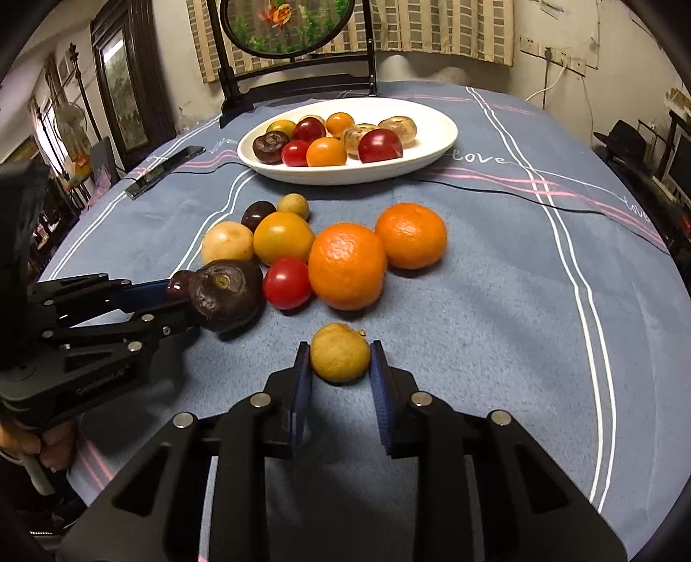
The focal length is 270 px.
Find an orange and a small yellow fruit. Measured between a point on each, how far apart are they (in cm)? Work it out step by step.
Orange: at (346, 264), depth ≈ 12.5 cm
Small yellow fruit: at (339, 354), depth ≈ 10.7 cm
Offset across the image ≈ 3.8 cm
Depth offset = 12.5 − 10.7 = 1.8 cm
Total distance = √(offset across the image² + depth offset²) = √(3.8² + 1.8²) = 4.2 cm
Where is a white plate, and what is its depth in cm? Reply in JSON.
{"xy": [437, 131], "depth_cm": 26.1}
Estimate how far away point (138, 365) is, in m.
0.083
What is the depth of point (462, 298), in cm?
14.3
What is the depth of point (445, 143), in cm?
22.3
